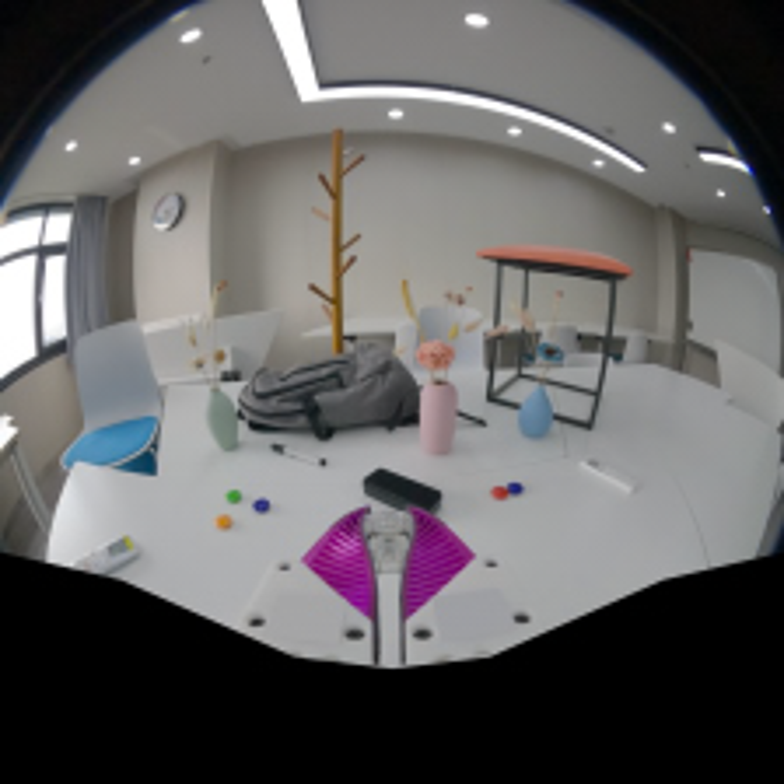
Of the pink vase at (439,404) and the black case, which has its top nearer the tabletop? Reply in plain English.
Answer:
Of the pink vase at (439,404) and the black case, the black case is less tall.
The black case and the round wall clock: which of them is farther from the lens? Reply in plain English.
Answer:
From the camera's viewpoint, the farther of the black case and the round wall clock is the round wall clock.
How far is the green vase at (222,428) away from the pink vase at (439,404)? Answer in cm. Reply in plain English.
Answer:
The pink vase at (439,404) lies at a distance from the green vase at (222,428) of about 47.9 cm.
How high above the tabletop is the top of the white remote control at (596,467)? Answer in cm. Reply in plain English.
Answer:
The top of the white remote control at (596,467) is 1.5 cm above the tabletop.
